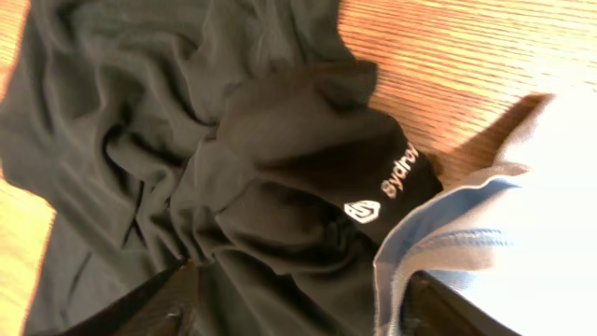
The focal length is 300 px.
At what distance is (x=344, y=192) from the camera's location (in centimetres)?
15.8

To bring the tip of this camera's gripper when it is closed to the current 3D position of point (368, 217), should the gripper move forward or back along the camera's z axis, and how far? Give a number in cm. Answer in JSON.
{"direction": "forward", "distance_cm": 6.6}

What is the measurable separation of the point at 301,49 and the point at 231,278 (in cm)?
16.4

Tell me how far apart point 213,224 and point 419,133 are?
156 mm

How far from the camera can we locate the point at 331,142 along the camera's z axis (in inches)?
6.22

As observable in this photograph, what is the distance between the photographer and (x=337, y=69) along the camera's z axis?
6.49 inches

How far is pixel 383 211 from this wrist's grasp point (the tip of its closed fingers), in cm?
7.9

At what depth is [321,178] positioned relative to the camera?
0.160 meters

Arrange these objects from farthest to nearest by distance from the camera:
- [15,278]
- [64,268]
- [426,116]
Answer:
[15,278]
[64,268]
[426,116]

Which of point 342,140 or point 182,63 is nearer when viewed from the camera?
point 342,140

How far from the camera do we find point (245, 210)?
19.8 cm

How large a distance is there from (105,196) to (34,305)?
0.255 meters

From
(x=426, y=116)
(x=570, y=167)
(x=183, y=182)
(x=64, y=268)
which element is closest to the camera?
(x=570, y=167)

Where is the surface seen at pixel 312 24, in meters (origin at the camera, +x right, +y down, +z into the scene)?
(0.008, -0.081, 0.170)

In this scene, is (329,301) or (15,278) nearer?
(329,301)

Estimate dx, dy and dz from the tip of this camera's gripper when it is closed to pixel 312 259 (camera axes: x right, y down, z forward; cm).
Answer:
(0.9, 2.4, 9.5)

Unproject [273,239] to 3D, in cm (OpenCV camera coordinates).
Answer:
(-1.6, 4.5, 19.5)

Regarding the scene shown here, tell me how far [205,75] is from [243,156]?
67 millimetres

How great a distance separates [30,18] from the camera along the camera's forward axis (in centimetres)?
27.5

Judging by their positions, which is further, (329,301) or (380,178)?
(329,301)

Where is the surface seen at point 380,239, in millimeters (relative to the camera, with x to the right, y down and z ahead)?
(45, 39, 168)

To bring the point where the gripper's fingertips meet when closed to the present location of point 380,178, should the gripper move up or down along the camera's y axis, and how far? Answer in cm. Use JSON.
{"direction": "up", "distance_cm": 2.8}

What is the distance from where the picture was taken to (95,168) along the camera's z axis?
8.24 inches

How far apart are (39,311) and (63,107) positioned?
276 mm

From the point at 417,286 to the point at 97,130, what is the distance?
0.710 feet

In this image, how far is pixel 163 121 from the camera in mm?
211

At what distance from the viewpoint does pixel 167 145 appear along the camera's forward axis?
0.211 meters
